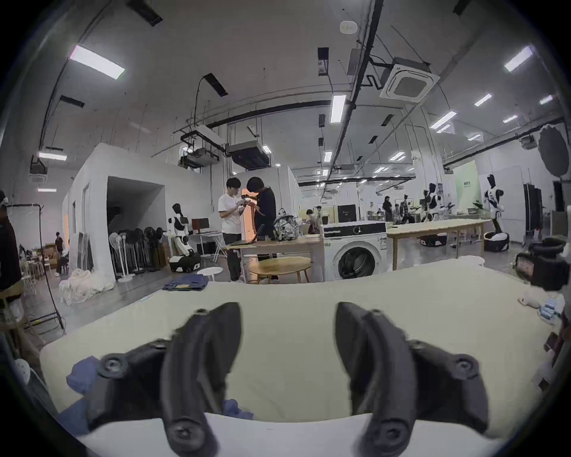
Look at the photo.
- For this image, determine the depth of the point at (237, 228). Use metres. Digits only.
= 2.43
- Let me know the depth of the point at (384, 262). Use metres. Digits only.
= 1.37
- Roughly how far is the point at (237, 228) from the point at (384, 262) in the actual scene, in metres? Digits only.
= 1.96
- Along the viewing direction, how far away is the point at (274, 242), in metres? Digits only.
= 1.71
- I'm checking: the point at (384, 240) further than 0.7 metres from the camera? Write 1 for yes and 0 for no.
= 1
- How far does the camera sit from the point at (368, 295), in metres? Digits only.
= 0.68
